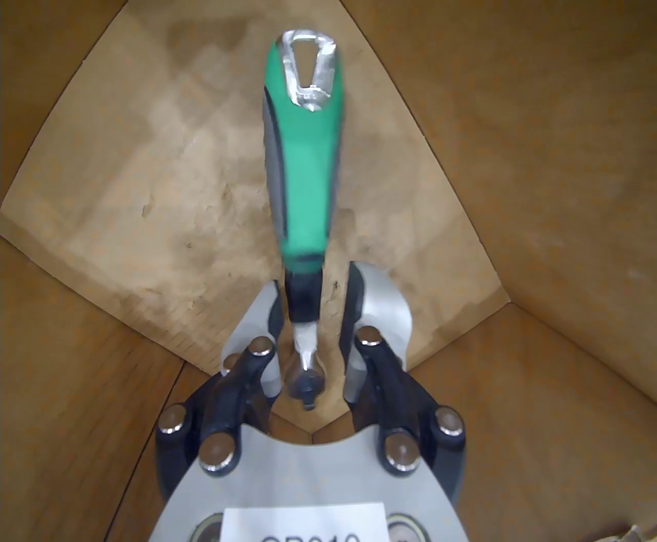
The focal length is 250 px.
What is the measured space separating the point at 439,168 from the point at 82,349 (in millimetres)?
240

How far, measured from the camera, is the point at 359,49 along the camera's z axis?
11.8 centimetres

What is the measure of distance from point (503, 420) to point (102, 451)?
241 millimetres

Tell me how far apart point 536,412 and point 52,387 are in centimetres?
28.2

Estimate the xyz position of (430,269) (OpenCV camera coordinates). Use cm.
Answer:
(7.9, 0.1, 18.2)

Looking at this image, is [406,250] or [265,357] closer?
[265,357]

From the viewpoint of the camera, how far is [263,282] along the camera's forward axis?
169mm

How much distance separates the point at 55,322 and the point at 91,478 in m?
0.088

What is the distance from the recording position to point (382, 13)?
9.1 cm

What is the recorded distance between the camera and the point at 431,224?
16.6 centimetres

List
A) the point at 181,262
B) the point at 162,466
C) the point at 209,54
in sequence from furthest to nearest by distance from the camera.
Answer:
the point at 181,262 > the point at 209,54 > the point at 162,466

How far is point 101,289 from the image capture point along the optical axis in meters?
0.155

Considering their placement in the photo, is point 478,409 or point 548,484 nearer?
point 548,484

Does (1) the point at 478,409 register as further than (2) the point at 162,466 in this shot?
Yes

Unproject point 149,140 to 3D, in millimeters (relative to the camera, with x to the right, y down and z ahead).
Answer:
(-90, -67, 125)

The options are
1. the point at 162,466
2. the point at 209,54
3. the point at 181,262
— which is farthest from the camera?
the point at 181,262

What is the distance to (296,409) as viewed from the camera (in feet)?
0.745

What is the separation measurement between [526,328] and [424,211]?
12.5 centimetres

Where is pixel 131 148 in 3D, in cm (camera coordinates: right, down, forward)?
(-10.0, -6.4, 12.5)

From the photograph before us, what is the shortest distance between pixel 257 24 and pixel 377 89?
0.065 metres

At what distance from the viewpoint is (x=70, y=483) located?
10.0cm

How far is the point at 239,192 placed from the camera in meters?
0.142

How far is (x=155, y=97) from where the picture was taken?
11.8 cm
